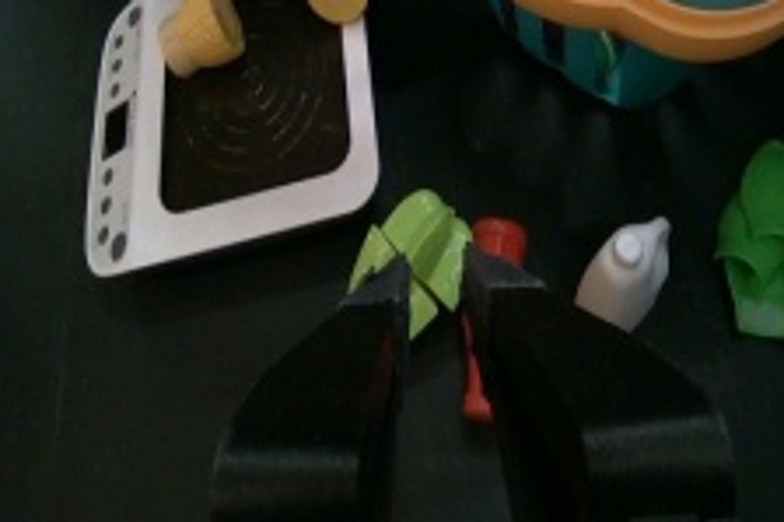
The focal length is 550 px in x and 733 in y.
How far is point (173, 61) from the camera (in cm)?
31.7
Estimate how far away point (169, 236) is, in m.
0.299
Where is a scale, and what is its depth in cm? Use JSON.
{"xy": [278, 141], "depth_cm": 31.1}
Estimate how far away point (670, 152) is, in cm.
30.2
